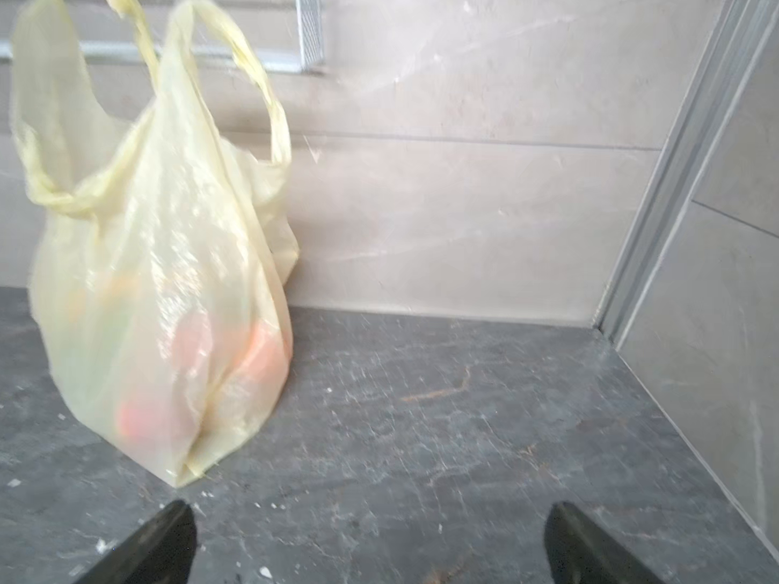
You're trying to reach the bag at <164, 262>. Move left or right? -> Compared with the jaws, the bag at <164, 262> is off to the left.
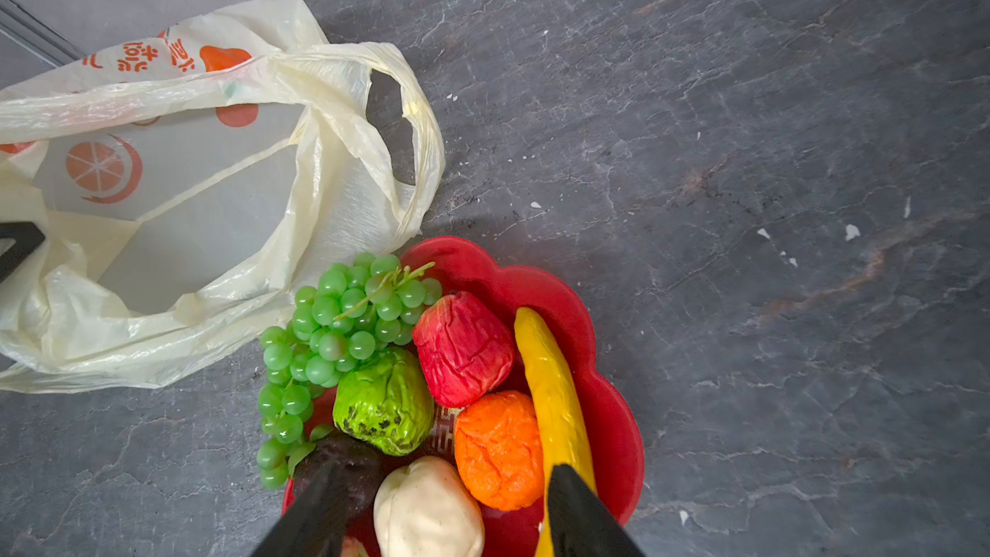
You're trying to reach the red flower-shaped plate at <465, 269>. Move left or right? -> Compared with the jaws, the red flower-shaped plate at <465, 269> is off to the right.
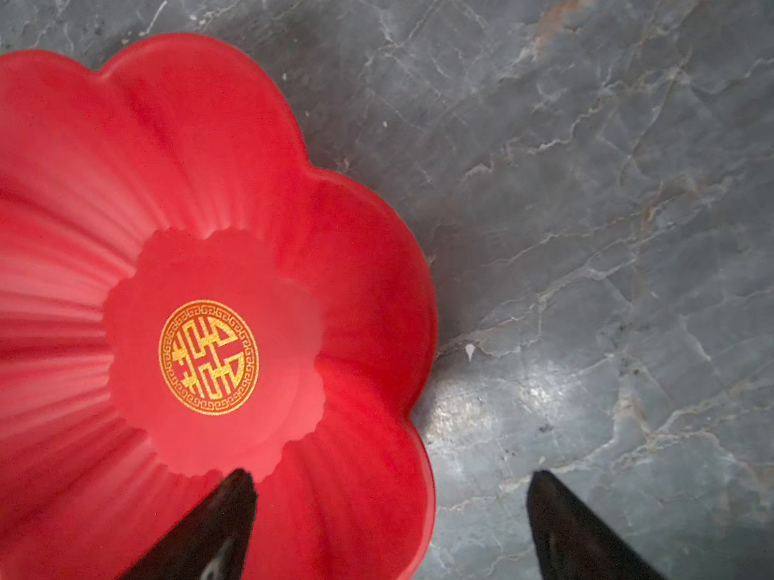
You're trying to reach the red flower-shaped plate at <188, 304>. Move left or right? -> Compared with the jaws, the red flower-shaped plate at <188, 304> is off to the left.
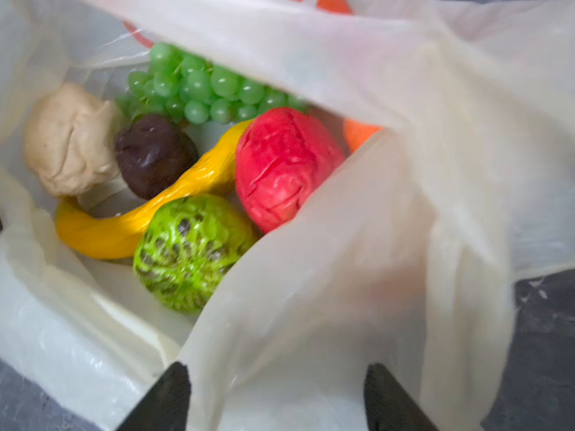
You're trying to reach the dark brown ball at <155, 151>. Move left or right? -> Compared with the jaws, the dark brown ball at <155, 151> is off to the left.
